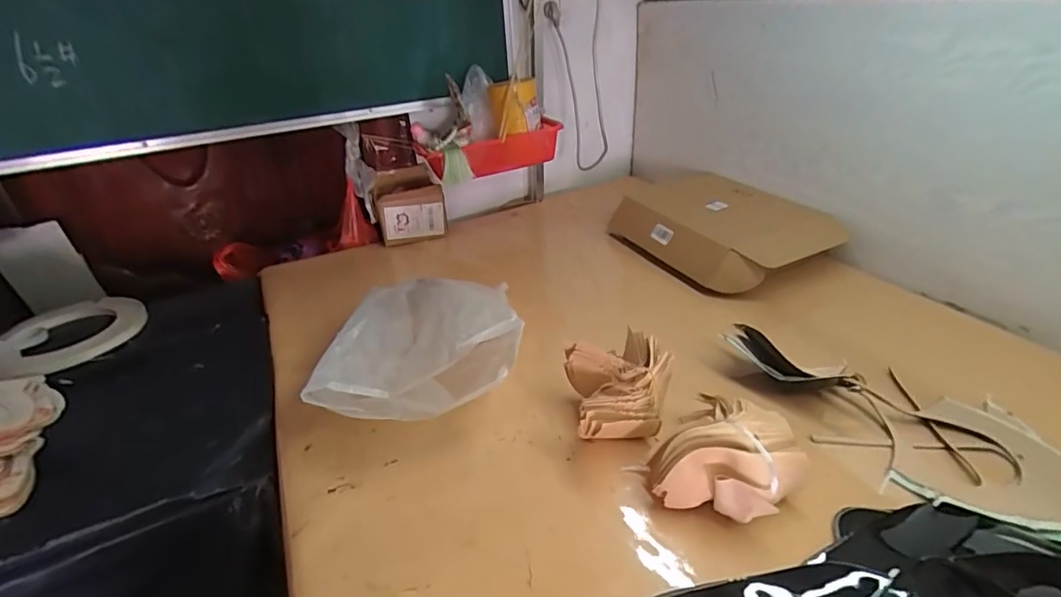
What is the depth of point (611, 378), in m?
0.601
